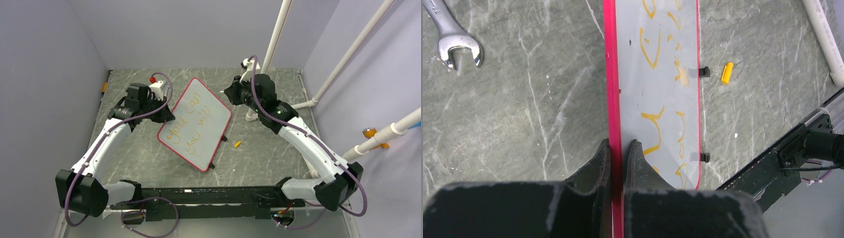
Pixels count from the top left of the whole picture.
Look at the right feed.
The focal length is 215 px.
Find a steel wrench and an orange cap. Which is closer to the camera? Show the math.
Steel wrench: at (453, 44), depth: about 25.0 cm
Orange cap: at (727, 73), depth: about 40.8 cm
Depths: 25.0 < 40.8
Closer: steel wrench
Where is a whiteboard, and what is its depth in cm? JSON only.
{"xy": [656, 99], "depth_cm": 17.9}
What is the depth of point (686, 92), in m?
0.252
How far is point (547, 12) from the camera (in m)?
0.292
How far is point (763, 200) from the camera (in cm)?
47.0
